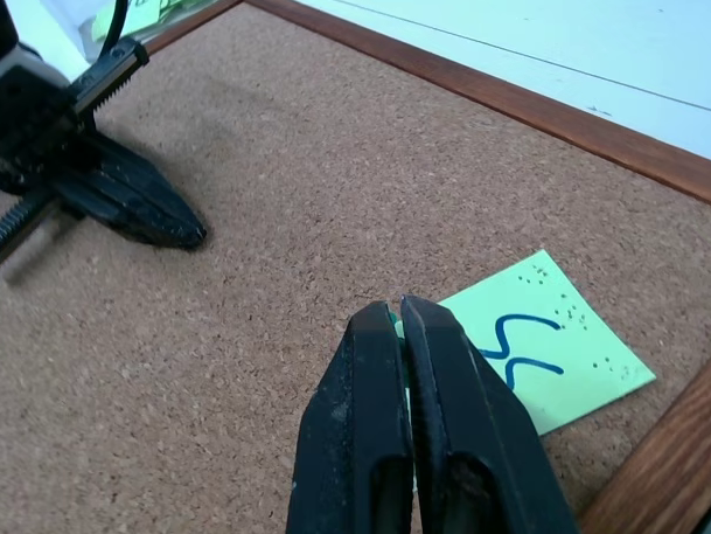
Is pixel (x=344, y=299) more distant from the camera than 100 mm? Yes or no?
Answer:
Yes.
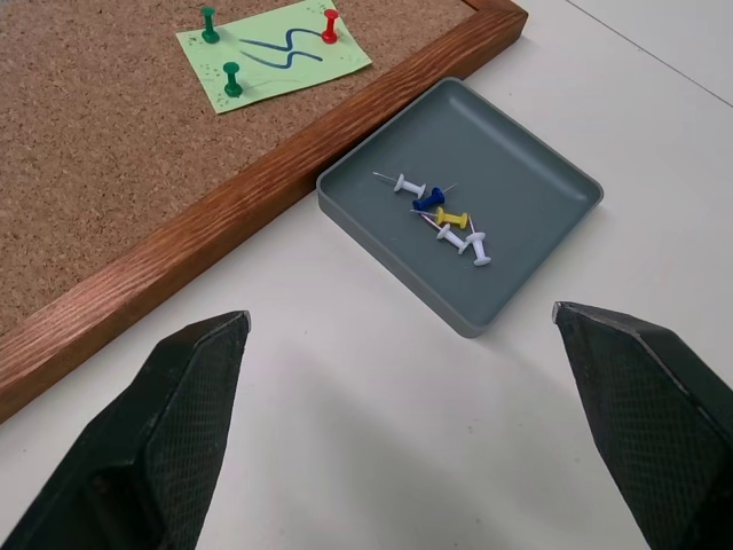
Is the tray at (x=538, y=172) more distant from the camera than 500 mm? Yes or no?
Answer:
No.
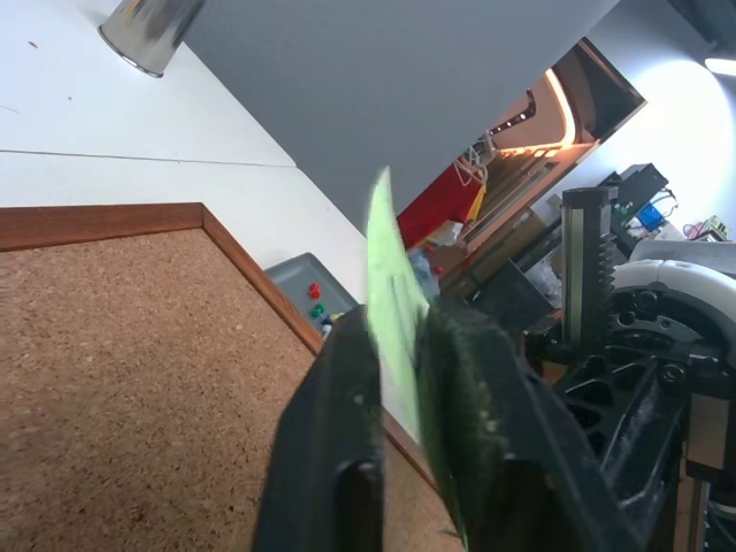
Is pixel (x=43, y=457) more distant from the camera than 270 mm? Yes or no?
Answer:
No.
